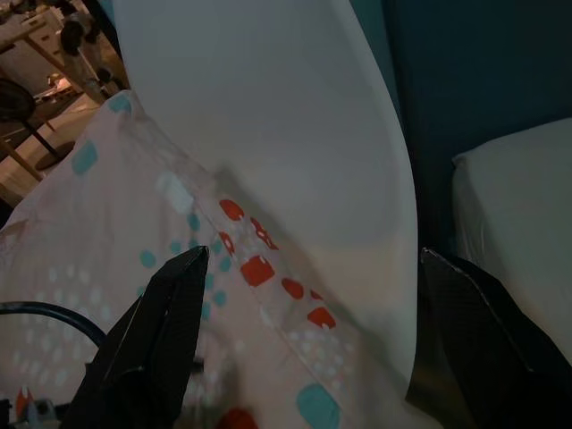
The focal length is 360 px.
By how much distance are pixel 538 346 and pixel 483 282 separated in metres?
0.018

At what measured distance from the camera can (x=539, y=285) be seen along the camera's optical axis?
371mm

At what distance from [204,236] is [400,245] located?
219mm

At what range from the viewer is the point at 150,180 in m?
0.372

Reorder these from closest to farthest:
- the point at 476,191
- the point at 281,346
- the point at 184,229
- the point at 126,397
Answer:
the point at 126,397
the point at 281,346
the point at 184,229
the point at 476,191

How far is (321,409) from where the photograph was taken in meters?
0.225

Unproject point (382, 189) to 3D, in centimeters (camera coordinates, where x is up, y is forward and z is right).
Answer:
(2.6, 45.3, 12.1)

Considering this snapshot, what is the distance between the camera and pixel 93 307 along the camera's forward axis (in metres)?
0.338

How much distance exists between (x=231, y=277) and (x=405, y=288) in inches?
7.20

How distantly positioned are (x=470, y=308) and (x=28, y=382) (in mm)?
380

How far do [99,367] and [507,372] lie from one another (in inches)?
3.09

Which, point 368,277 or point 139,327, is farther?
point 368,277

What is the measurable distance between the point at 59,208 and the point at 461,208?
53.4 cm

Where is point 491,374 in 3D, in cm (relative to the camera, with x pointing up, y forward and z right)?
(-3.5, 7.6, 4.3)

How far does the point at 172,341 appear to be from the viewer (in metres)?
0.077

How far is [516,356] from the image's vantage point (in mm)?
69

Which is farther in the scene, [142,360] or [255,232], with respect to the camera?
[255,232]

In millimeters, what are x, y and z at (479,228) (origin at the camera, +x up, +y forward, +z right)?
(-24, 479, 256)

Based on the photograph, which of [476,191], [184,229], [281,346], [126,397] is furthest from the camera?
[476,191]

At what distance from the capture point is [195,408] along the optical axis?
0.836 ft

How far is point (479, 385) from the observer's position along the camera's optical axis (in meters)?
0.080

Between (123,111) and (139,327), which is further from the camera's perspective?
(123,111)

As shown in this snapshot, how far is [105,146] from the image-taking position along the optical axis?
0.390m
